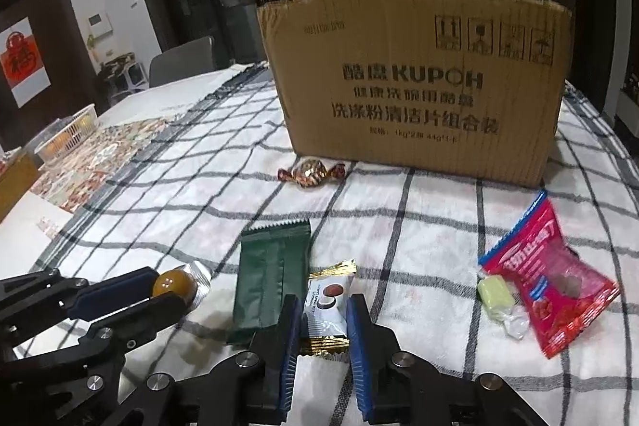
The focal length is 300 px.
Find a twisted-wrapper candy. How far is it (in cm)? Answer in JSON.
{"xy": [312, 173], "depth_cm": 24.5}
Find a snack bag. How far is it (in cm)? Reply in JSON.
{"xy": [555, 277], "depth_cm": 12.0}
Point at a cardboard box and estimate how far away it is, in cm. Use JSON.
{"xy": [415, 94], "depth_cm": 19.3}
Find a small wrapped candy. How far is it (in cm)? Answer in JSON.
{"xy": [495, 299], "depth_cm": 14.2}
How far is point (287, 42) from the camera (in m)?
0.199
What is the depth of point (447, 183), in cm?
22.8
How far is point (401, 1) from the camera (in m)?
0.145
